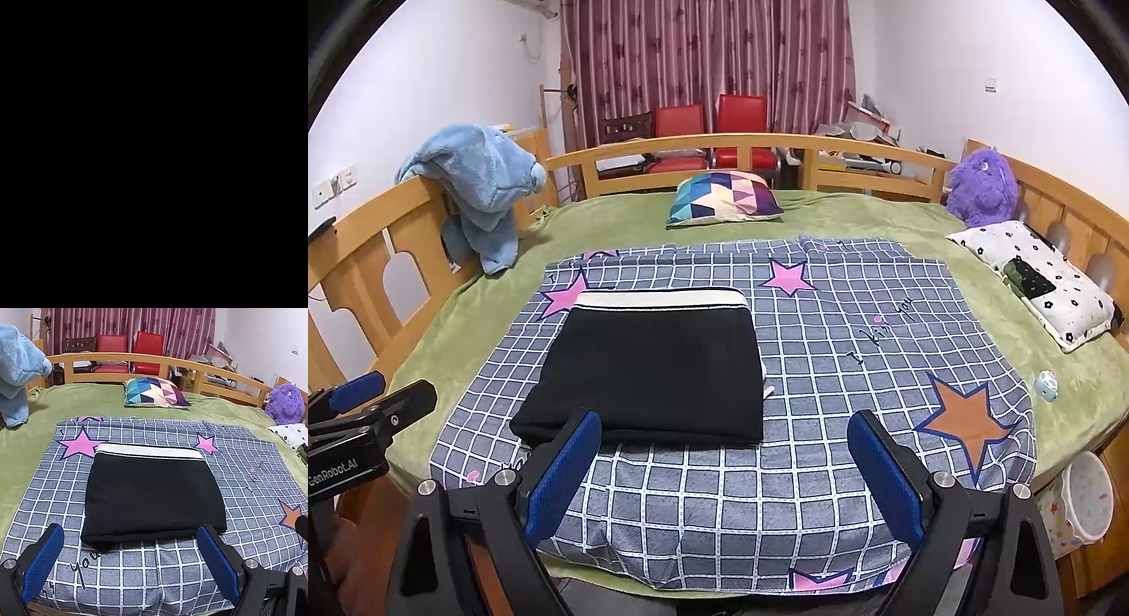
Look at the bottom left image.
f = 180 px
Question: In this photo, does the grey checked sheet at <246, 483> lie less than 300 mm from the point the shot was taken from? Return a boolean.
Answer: False

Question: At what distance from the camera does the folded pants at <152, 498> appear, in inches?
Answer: 15.7 in

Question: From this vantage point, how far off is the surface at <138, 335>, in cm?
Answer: 194.0 cm

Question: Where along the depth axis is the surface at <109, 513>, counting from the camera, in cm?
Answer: 34.6 cm

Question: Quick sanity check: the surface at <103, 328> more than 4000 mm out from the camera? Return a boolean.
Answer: False

